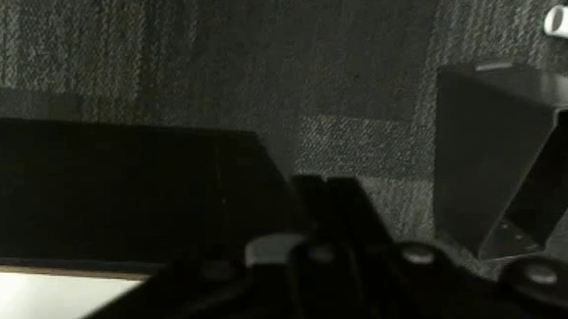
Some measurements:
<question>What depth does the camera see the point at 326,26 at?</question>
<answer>107.4cm</answer>
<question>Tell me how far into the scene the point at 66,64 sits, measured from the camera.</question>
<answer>100.9cm</answer>
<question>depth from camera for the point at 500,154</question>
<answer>97.0cm</answer>
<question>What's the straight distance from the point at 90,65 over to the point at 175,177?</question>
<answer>28.0cm</answer>
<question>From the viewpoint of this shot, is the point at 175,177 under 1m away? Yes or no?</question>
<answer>Yes</answer>
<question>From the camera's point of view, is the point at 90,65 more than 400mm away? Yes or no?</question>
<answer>Yes</answer>
